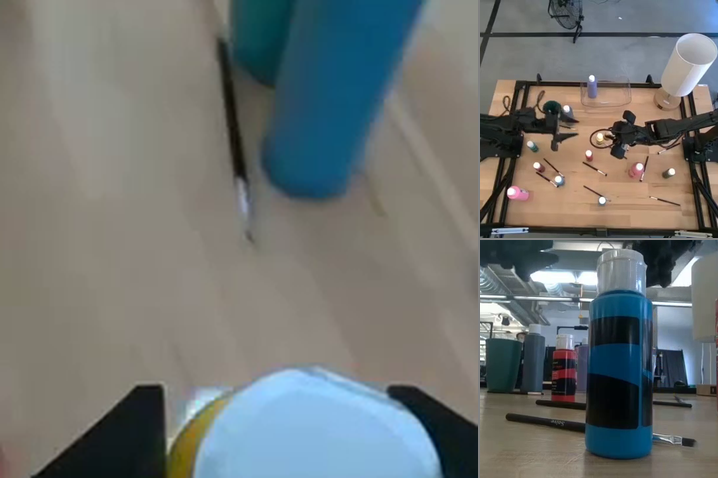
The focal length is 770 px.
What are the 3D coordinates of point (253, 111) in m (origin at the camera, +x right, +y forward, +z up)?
(0.007, 0.414, 0.067)

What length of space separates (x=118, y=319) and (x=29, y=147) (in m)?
0.11

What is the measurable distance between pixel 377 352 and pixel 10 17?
0.27 meters

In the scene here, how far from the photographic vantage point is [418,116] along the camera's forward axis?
0.43 metres

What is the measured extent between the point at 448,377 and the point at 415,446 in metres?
0.27

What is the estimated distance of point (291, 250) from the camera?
36.6 cm

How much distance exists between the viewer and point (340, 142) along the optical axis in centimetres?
35.4

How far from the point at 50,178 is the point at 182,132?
0.238 feet

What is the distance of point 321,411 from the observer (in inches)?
3.17

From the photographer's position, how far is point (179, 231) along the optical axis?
363 millimetres

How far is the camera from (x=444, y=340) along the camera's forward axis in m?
0.35

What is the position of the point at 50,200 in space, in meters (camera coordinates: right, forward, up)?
(-0.090, 0.362, 0.018)

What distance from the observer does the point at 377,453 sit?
0.258ft

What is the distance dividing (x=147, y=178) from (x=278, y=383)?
30.3cm

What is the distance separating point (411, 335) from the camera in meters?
0.35

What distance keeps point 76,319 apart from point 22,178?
0.08m

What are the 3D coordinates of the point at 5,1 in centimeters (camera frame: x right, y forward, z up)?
(-13.2, 43.7, 13.4)

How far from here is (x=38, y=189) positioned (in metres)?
0.36
